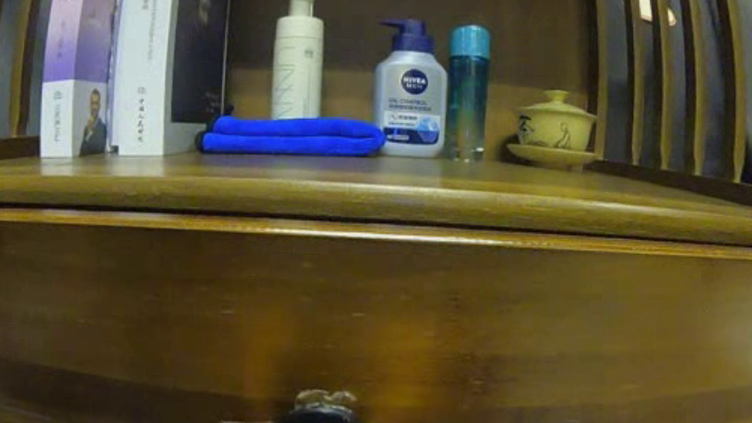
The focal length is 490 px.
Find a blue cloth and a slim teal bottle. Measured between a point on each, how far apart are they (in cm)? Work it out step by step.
Blue cloth: pixel (239, 135), depth ≈ 33.7 cm
Slim teal bottle: pixel (467, 38), depth ≈ 36.5 cm
Offset in the image plane ≈ 21.4 cm
Depth offset = 36.5 - 33.7 = 2.8 cm
Total distance = √(offset in the image plane² + depth offset²) = √(21.4² + 2.8²) = 21.6 cm
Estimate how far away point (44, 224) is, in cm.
14.5
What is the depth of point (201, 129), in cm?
37.9
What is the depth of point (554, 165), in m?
0.395
